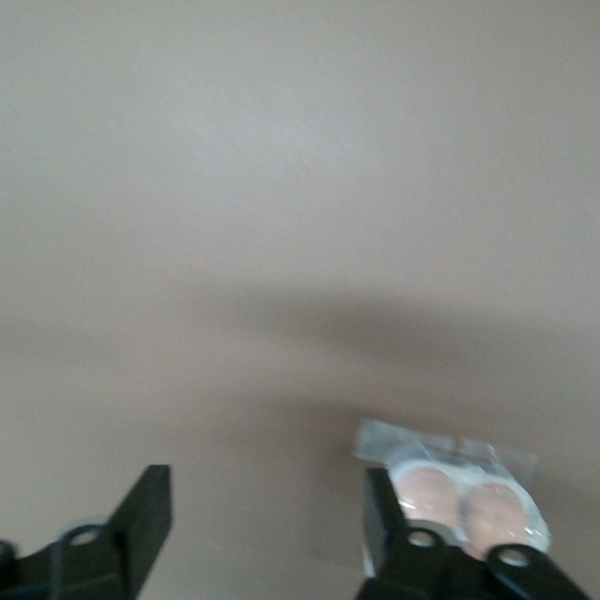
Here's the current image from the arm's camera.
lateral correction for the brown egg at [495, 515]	Right
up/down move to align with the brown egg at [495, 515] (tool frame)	Down: 8.4 cm
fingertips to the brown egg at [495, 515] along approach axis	13.6 cm
